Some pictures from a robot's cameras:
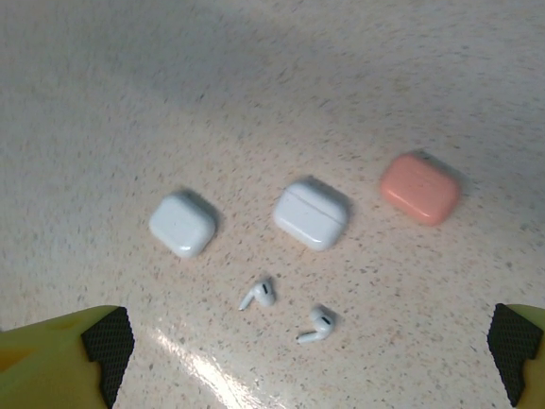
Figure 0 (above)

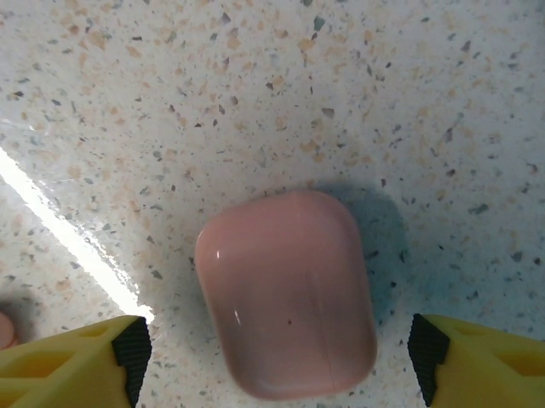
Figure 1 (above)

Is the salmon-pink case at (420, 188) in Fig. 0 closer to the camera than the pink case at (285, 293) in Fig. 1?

no

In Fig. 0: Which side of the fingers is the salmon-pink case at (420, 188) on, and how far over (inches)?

3.5 inches to the right

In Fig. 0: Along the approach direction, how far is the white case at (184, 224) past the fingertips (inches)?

8.1 inches

